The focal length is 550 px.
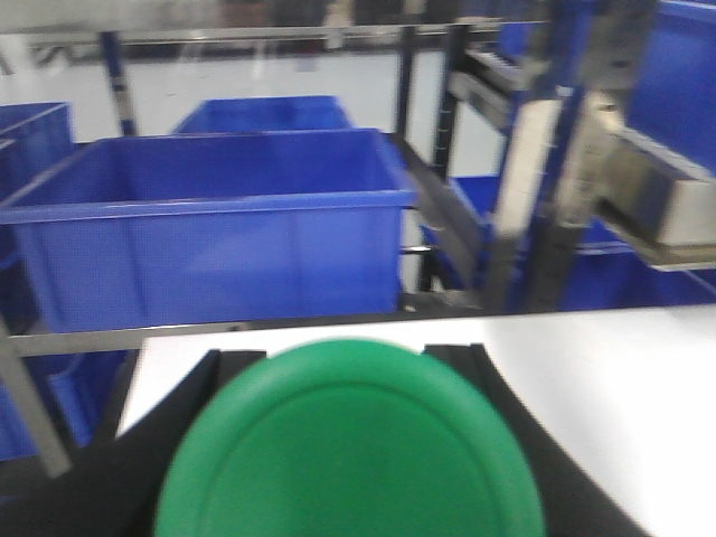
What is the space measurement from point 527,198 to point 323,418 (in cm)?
61.8

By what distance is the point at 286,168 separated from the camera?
0.95 metres

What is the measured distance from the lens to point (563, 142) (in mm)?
661

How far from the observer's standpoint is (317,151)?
0.94 metres

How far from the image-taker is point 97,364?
1.09m

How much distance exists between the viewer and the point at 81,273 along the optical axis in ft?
2.16

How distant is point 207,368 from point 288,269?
564mm

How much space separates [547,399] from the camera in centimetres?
55.1

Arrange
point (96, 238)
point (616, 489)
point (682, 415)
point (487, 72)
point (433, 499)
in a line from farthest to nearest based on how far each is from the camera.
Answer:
1. point (487, 72)
2. point (96, 238)
3. point (682, 415)
4. point (616, 489)
5. point (433, 499)

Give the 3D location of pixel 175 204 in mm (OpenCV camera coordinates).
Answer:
(-187, -45, 618)

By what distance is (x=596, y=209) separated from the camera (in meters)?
0.71

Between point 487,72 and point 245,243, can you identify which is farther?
point 487,72

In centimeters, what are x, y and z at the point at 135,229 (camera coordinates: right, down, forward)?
(-23.7, -1.7, 63.6)

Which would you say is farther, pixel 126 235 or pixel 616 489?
pixel 126 235

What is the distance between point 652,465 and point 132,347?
590mm

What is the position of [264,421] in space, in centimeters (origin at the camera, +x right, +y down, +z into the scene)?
(-1.2, 2.6, 8.3)

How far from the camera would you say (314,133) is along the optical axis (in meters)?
0.93

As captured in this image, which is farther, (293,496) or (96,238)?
(96,238)

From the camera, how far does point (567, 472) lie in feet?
0.27

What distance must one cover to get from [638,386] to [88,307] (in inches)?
24.51

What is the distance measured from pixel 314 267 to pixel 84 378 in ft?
1.94

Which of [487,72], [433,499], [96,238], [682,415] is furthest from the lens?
[487,72]

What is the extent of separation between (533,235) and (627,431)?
0.30 metres
